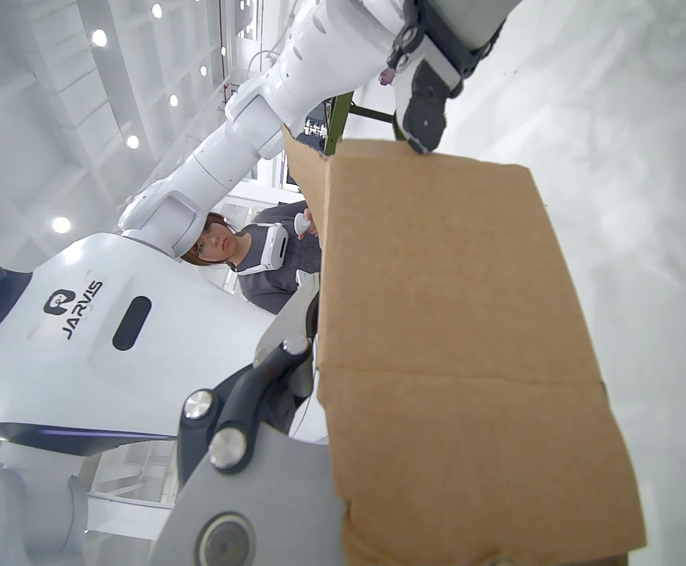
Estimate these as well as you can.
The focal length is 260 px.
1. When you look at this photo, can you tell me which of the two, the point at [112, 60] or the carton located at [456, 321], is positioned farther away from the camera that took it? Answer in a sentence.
From the camera's viewpoint, the farther of the point at [112, 60] and the carton located at [456, 321] is the point at [112, 60].
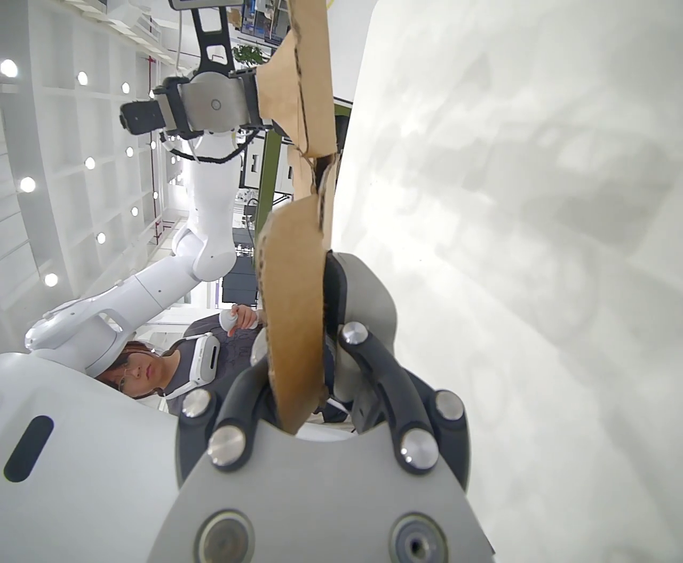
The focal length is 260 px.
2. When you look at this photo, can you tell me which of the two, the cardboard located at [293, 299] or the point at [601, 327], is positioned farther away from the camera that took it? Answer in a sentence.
From the camera's viewpoint, the farther of the cardboard located at [293, 299] and the point at [601, 327] is the point at [601, 327].
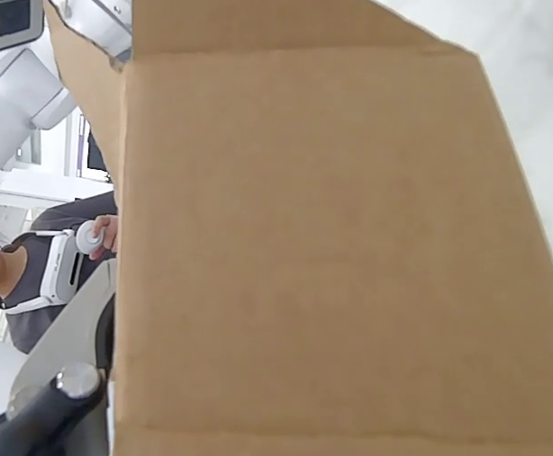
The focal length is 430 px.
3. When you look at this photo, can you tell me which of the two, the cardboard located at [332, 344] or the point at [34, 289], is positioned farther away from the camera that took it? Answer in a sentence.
From the camera's viewpoint, the farther of the cardboard located at [332, 344] and the point at [34, 289] is the point at [34, 289].
